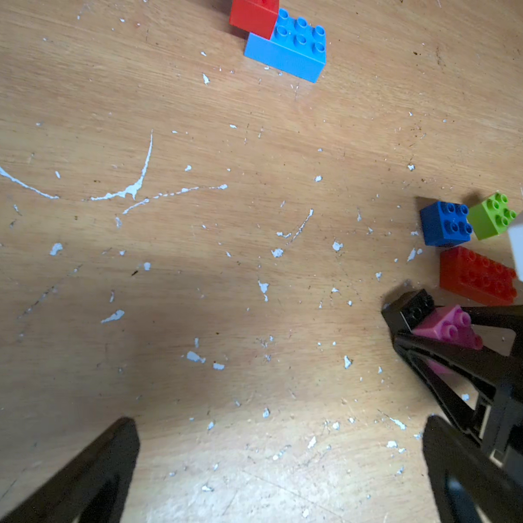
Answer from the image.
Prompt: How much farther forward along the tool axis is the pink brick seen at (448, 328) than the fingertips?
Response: around 9.4 cm

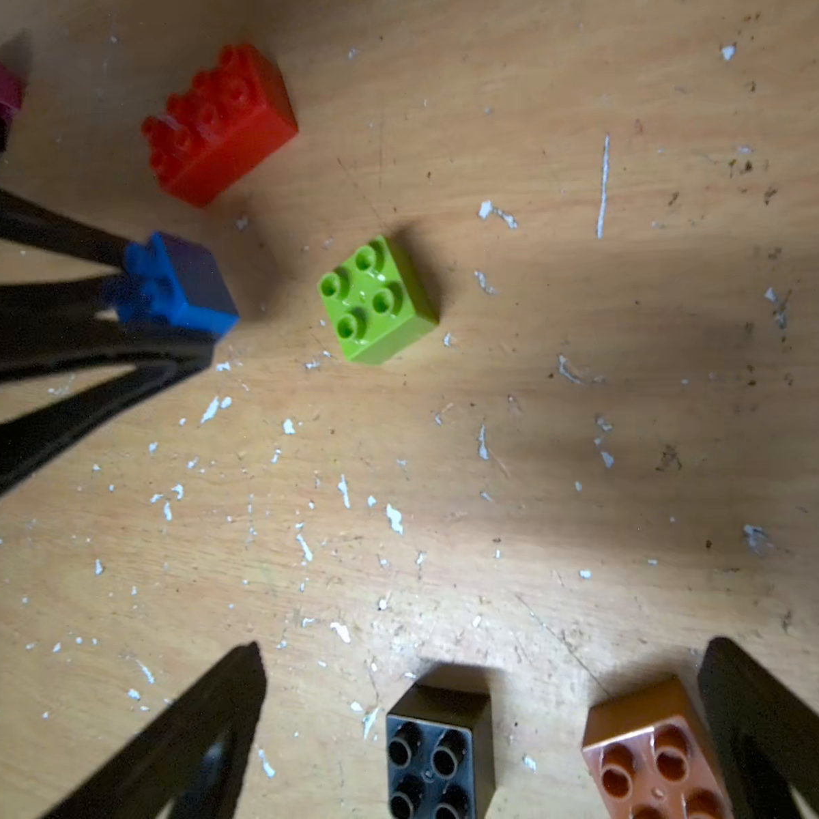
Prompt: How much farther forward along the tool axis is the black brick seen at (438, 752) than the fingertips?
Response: around 2.1 cm

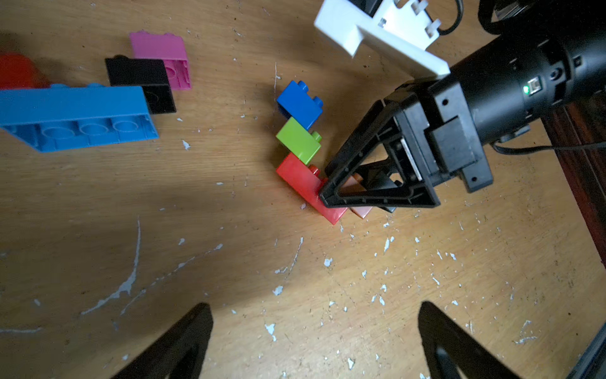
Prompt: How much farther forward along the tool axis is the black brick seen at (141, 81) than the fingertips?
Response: around 9.2 cm

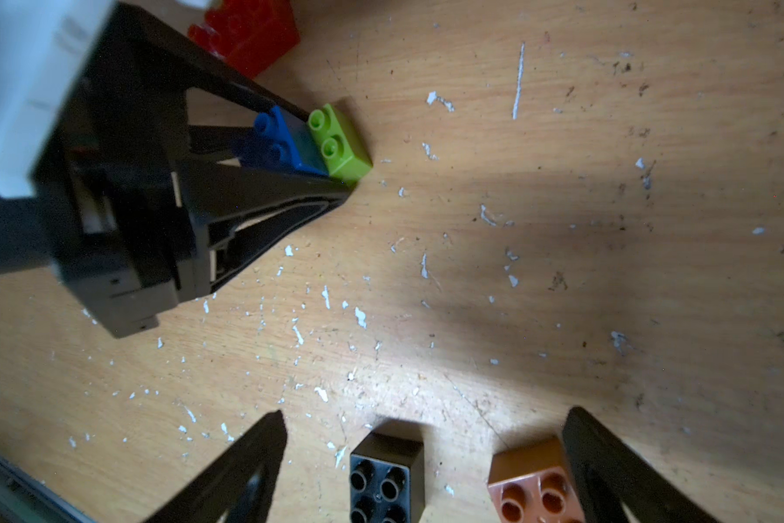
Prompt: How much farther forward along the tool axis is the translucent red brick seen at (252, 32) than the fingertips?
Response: around 14.0 cm

